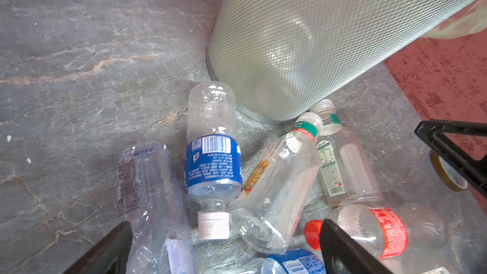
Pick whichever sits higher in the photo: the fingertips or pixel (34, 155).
pixel (34, 155)
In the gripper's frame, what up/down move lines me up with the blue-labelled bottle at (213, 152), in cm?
2.5 down
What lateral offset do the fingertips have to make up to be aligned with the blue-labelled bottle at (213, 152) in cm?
1.0 left
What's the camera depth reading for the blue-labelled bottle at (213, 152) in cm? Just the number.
19.4
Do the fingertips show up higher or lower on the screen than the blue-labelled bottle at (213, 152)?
lower
